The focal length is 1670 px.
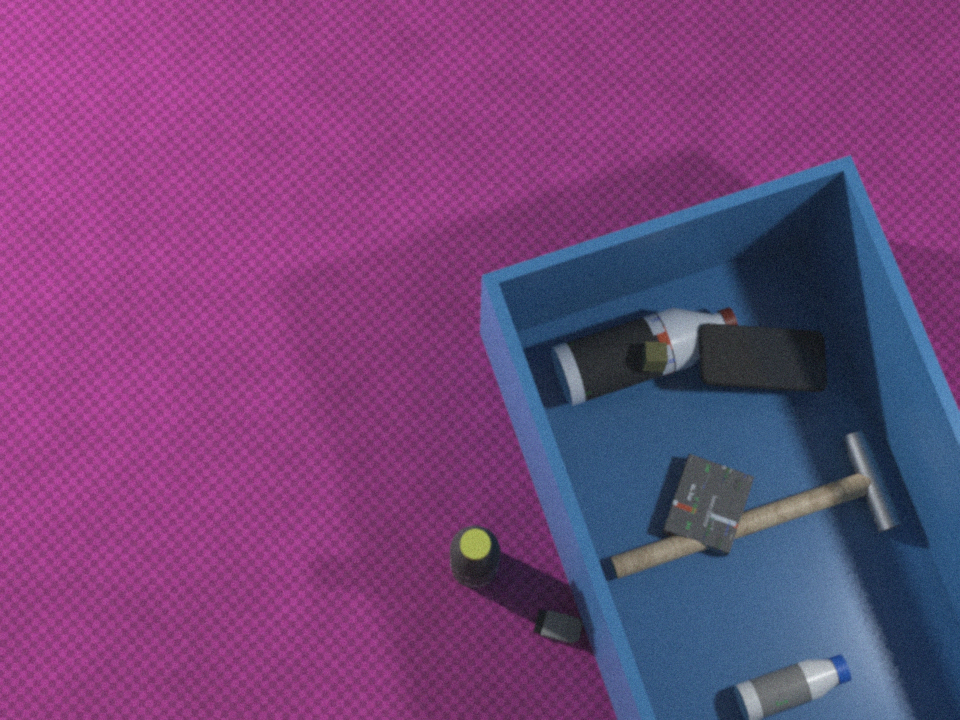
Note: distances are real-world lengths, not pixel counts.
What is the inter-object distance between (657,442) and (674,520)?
96mm

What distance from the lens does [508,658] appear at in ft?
5.907

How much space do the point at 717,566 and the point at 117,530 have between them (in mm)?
658

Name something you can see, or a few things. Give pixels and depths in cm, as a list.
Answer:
- box [708, 504]: 181.5 cm
- bottle [474, 556]: 166.7 cm

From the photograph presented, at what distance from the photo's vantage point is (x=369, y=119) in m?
1.954

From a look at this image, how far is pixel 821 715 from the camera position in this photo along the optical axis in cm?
178.5

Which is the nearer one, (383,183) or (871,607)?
(871,607)

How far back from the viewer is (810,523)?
183.7cm

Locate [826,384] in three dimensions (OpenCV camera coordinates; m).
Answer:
(0.380, 0.027, 1.830)

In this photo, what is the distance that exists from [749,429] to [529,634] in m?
0.335

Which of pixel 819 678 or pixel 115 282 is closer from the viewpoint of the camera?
pixel 819 678

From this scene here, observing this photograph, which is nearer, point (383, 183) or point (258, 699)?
point (258, 699)

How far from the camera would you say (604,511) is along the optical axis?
6.030 feet

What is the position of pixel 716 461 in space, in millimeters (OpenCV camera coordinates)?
(262, 113, 1853)

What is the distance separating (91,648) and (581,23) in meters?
0.912

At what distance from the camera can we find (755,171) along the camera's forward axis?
1941 millimetres

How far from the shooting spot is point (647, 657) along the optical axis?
5.902ft

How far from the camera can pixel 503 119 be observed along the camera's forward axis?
1.955m
